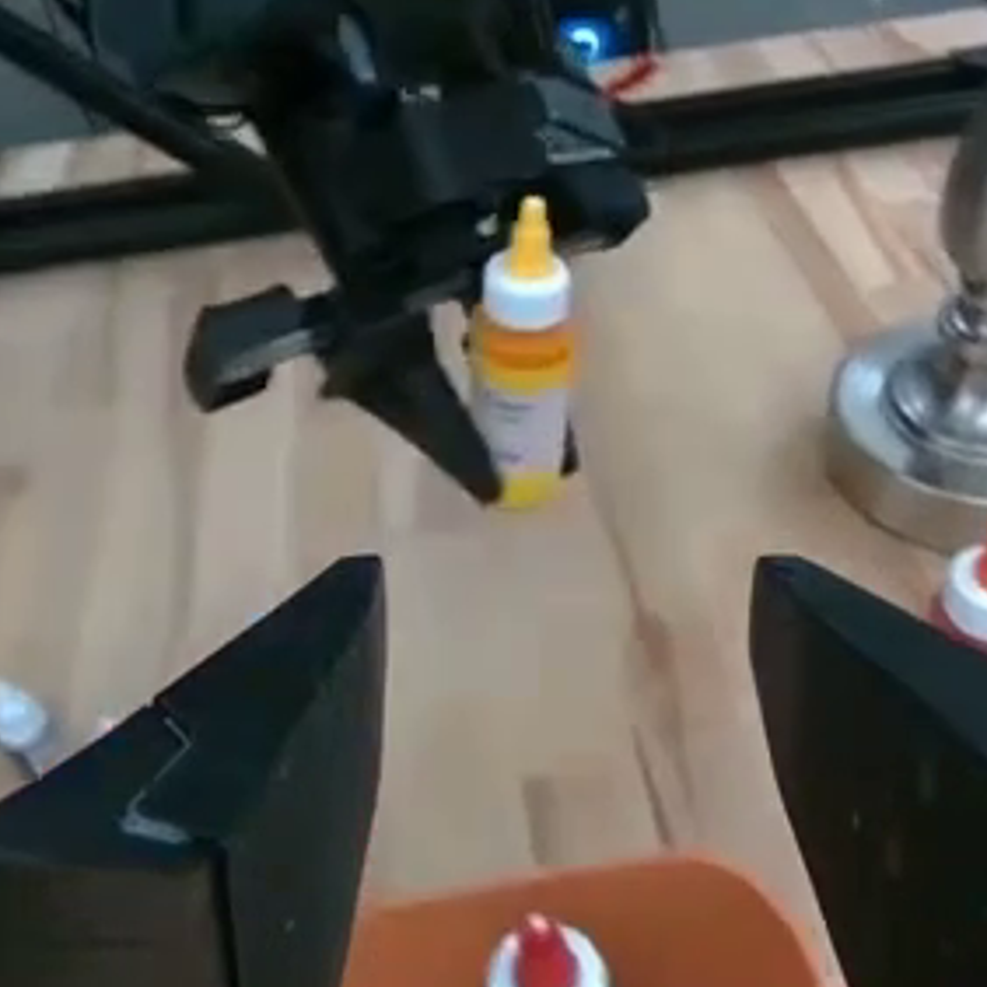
For a two-finger grasp, how wide is the yellow-capped bottle? Report lengths in centimeters.
3.3

Give the depth of the yellow-capped bottle relative to the camera. Report lengths in centimeters.
36.6

